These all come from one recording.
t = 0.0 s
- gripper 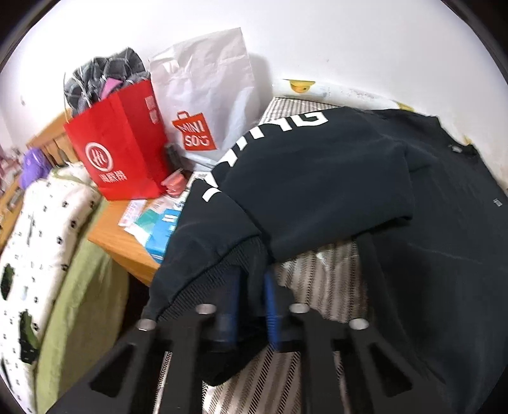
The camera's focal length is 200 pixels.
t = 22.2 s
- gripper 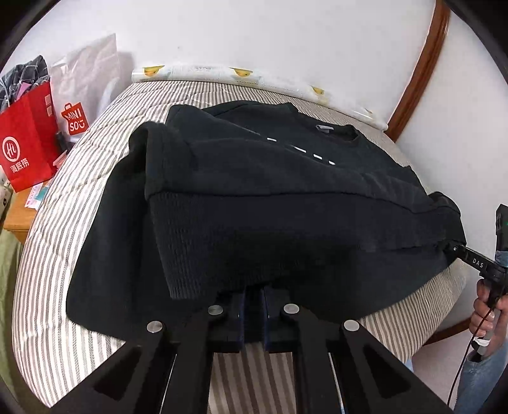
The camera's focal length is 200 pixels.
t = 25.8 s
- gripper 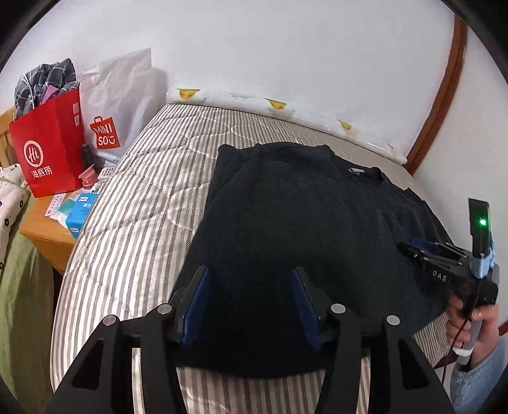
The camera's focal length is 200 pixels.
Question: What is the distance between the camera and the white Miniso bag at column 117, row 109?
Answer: 32.6 centimetres

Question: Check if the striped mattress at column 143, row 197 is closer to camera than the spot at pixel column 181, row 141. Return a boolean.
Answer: True

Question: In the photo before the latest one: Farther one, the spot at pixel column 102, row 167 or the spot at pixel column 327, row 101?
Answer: The spot at pixel column 327, row 101

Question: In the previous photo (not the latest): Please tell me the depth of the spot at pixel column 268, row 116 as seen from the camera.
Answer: 28.7 centimetres

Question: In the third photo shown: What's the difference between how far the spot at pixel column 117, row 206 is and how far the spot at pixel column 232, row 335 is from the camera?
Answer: 5.7 centimetres

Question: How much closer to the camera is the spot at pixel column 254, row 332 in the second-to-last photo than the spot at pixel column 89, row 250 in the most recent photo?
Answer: 3.1 centimetres

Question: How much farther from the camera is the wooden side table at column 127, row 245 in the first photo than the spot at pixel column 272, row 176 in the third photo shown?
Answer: 9.9 centimetres

